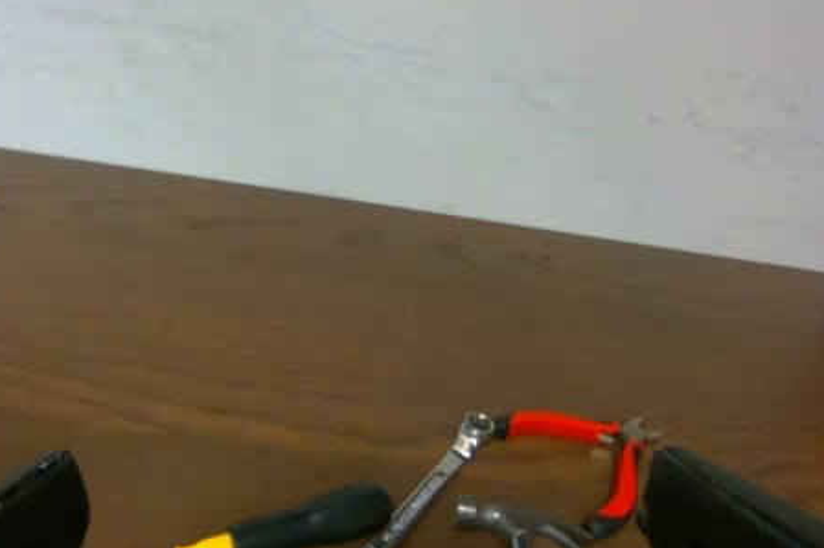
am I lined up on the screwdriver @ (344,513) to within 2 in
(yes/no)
No

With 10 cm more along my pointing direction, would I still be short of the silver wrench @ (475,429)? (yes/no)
Yes

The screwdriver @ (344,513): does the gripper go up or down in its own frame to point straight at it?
Go down.

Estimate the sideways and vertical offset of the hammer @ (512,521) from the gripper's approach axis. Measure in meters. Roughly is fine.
Move the gripper 0.08 m to the right and 0.15 m down.

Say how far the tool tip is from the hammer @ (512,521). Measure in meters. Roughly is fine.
0.22 m, roughly.

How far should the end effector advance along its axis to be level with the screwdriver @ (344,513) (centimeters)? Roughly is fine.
13 cm.

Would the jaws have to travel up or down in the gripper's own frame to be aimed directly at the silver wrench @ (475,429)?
It's down in the gripper's frame.

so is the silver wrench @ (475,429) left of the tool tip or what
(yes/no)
No

